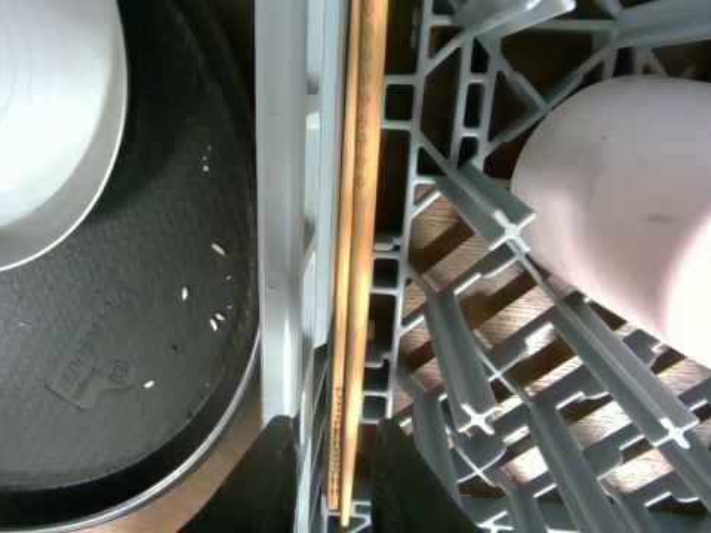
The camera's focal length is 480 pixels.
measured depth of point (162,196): 21 centimeters.
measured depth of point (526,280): 21 centimeters.
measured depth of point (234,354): 23 centimeters.
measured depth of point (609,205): 12 centimeters.
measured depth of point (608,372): 16 centimeters.
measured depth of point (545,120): 17 centimeters.
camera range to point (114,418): 25 centimeters.
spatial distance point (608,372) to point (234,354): 16 centimeters.
